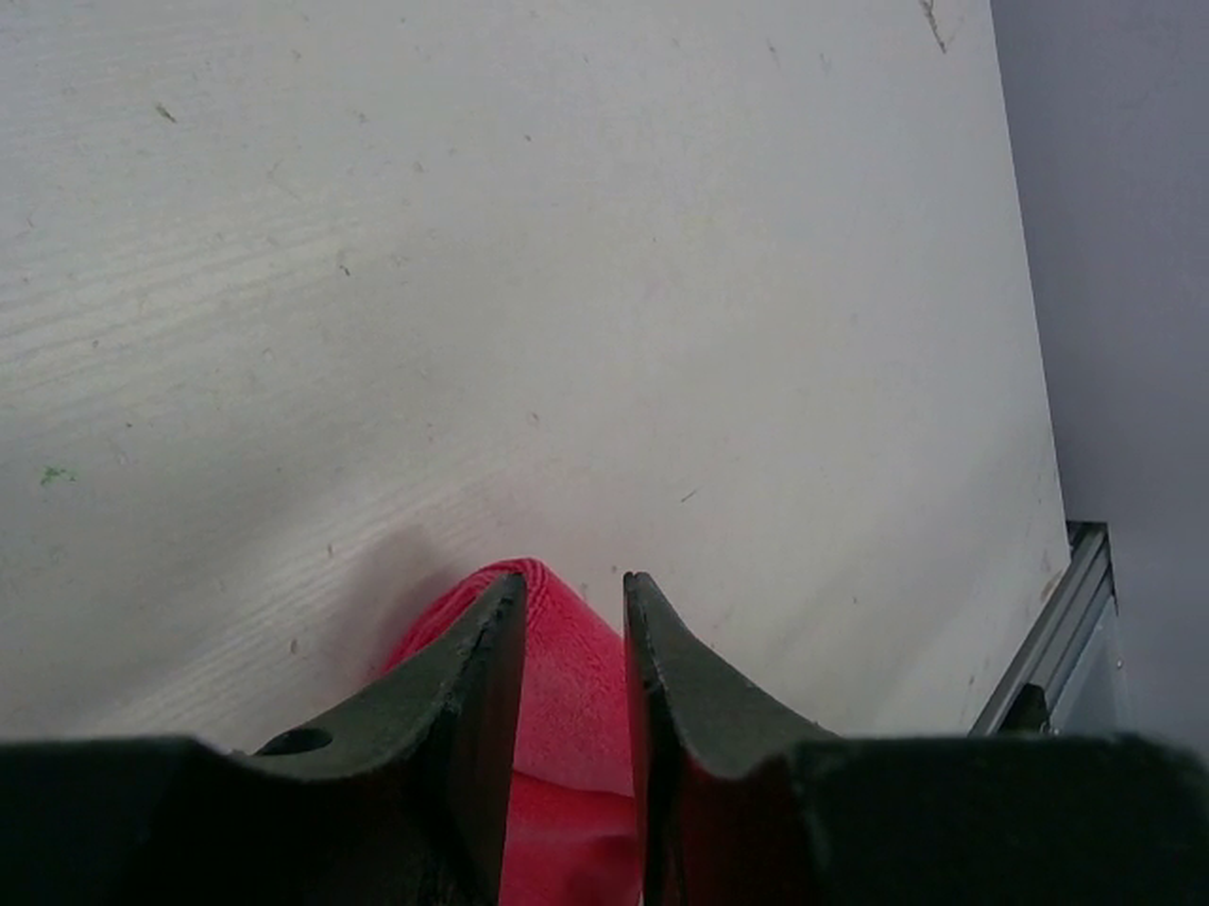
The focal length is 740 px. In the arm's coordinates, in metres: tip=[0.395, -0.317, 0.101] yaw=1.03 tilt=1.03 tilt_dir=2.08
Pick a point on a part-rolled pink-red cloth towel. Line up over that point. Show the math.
Part-rolled pink-red cloth towel: pixel (573, 831)
Spot straight below the gripper: (392, 541)
Error right in the image: about 0.056 m
Error up in the image: about -0.097 m
Image right, in the arm's axes = (cos(yaw), sin(yaw)) = (cos(1.03), sin(1.03)) = (0.515, 0.857)
Image up, in the arm's axes = (-sin(yaw), cos(yaw)) = (-0.857, 0.515)
Move = error right * image right + error up * image up = 0.056 * (0.515, 0.857) + (-0.097) * (-0.857, 0.515) = (0.112, -0.002) m
Goal = tip + move = (0.395, -0.317) + (0.112, -0.002) = (0.507, -0.319) m
Distance to move = sqrt(0.112^2 + (-0.002)^2) = 0.112 m
Lined up already (within 0.02 m)? 0.112 >= 0.02, so no
